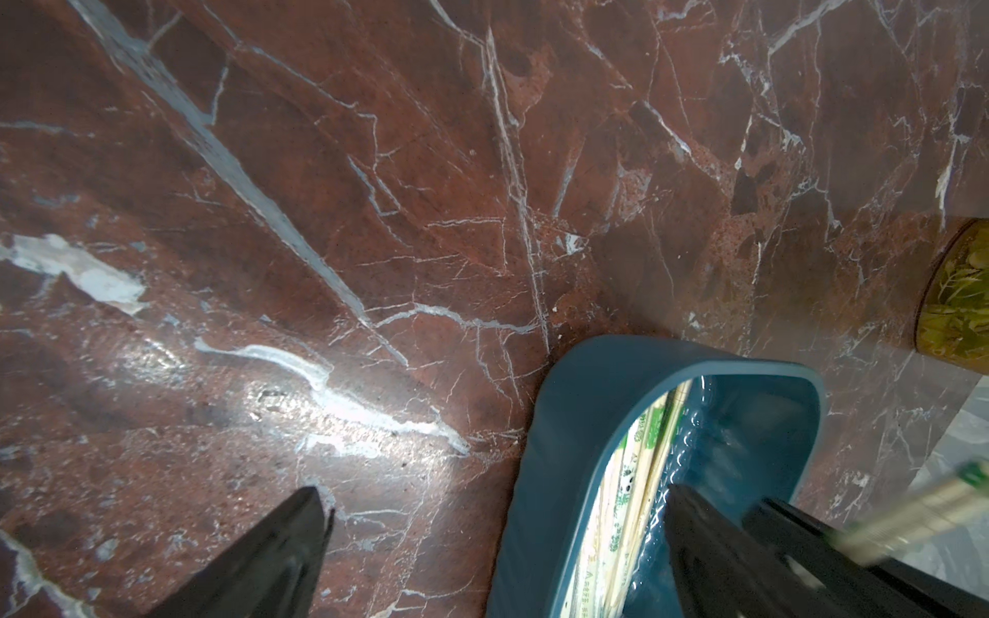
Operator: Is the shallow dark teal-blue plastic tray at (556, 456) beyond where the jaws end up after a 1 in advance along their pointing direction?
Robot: yep
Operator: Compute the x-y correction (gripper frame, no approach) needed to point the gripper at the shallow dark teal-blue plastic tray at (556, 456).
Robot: right: 2.9 cm / down: 4.1 cm
